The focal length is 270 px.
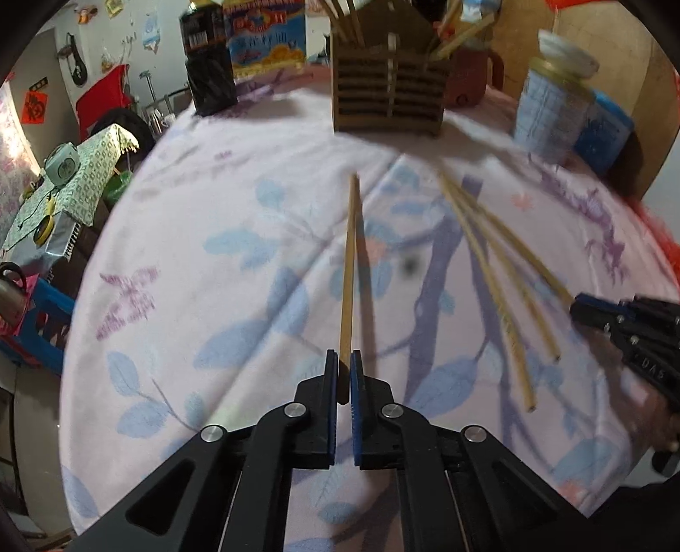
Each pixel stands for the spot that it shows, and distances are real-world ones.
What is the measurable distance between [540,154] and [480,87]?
6.43 inches

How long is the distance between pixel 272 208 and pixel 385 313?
0.130 meters

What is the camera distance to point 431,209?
0.734 ft

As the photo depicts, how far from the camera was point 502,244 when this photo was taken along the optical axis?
203mm

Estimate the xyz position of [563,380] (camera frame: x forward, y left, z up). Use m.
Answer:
(0.132, -0.164, -0.074)

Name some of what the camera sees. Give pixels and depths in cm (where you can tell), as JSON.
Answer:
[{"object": "pink floral tablecloth", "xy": [221, 222], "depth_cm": 20.9}, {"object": "slatted wooden utensil holder", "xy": [388, 98], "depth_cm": 26.8}, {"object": "dark bottle", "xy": [210, 70]}]

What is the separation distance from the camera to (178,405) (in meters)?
0.125

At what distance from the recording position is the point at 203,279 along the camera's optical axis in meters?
0.176

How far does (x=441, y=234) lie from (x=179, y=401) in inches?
8.82

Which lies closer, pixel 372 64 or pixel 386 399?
pixel 386 399

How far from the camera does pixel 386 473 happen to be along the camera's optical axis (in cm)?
11.0

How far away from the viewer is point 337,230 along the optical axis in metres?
0.204

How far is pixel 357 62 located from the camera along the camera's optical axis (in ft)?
0.744

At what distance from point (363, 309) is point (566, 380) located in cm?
16.5

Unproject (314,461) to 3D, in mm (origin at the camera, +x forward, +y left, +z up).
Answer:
(61, 7, -52)

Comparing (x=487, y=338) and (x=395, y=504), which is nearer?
(x=395, y=504)

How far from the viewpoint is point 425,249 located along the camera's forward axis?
0.196 meters

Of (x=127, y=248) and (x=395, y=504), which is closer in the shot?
(x=395, y=504)
